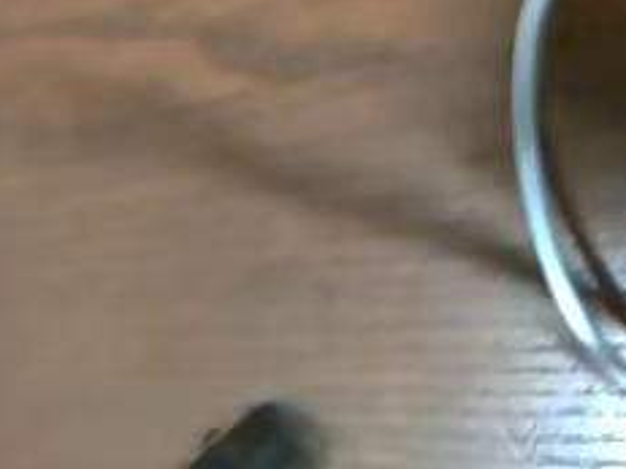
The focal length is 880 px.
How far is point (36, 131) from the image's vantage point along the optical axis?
7.32 inches

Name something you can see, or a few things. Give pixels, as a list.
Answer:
- white cable (540, 207)

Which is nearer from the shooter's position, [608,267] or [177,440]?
[608,267]

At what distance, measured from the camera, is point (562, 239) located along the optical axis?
128 millimetres

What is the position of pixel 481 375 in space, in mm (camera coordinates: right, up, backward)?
(28, -23, -142)

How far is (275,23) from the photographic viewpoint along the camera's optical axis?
0.15m

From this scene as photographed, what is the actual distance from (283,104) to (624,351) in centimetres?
6.9

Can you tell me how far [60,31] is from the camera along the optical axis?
0.17 metres

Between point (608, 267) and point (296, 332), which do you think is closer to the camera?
point (608, 267)

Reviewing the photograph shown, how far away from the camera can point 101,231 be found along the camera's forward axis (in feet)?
0.60

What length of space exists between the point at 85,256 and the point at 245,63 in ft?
0.19

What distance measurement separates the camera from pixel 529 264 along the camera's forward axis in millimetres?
132

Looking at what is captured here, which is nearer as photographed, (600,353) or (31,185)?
(600,353)

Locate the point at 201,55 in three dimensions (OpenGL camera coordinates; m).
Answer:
(-0.019, 0.031, -0.158)

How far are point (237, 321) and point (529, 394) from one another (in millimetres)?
57

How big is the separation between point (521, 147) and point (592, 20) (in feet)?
0.07

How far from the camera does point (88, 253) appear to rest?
0.612 feet

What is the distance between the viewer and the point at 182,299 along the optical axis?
0.575ft
